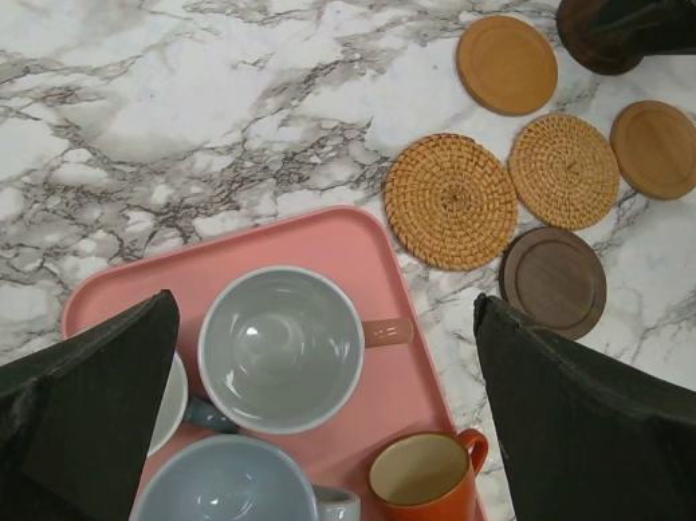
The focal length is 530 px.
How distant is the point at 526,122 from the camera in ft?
1.41

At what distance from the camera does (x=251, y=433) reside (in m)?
0.31

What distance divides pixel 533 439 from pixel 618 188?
1.270ft

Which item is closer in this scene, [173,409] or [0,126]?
[173,409]

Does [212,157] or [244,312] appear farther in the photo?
[212,157]

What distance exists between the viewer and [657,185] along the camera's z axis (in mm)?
438

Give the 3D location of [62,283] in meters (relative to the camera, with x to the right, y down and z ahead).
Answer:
(-0.185, 0.015, 0.338)

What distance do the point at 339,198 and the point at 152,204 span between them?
0.432ft

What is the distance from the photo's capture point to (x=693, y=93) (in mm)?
473

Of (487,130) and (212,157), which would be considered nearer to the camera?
(212,157)

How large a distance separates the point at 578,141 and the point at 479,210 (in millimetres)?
113

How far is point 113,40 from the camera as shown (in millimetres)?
372

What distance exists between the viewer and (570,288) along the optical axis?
405 millimetres

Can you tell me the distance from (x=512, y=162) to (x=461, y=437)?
0.699 ft

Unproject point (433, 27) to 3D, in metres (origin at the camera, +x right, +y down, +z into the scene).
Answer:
(0.071, -0.194, 0.428)

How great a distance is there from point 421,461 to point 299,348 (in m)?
0.11

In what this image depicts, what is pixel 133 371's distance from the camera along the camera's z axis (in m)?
0.12

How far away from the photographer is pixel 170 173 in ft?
1.20

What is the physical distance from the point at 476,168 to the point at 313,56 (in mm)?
154

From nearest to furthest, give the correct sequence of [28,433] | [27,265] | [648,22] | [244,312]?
1. [28,433]
2. [244,312]
3. [27,265]
4. [648,22]

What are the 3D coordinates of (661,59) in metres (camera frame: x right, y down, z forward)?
(0.288, -0.185, 0.472)

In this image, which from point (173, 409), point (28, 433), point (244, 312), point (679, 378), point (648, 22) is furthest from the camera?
point (679, 378)

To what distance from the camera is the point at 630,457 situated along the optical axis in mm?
70
